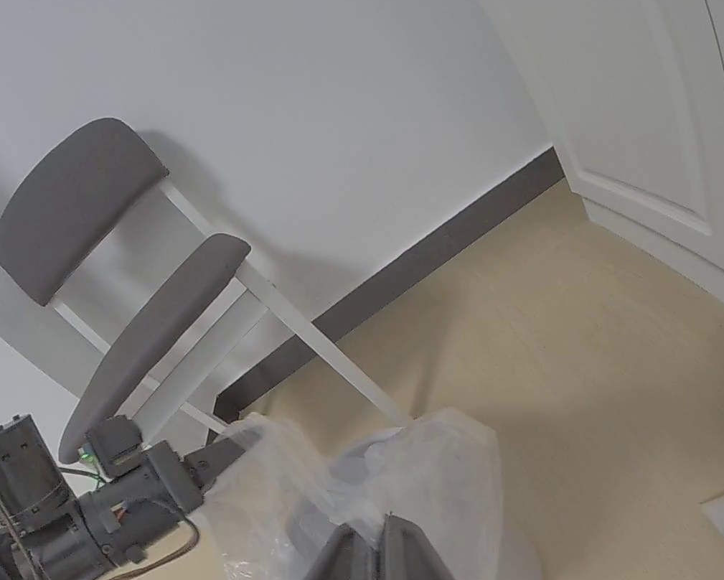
Which is farther out, the point at [647, 425] or the point at [450, 76]?
The point at [450, 76].
Checking: how far is the point at [661, 80] from my camera right now? Write numbers in words.
Thirty centimetres.
Is the point at [384, 397] nearer to the camera than the point at [664, 73], or the other way round?
The point at [664, 73].
what depth is the point at [542, 389] at
Write numbers in words.
Fifty-three centimetres.
Please determine how far apart the point at [542, 389] and the point at [661, 80] are. Write numbers in words.
Forty-five centimetres.
How far does the camera sit from the point at [451, 133]? Write numbers in words.
Eighty-one centimetres.
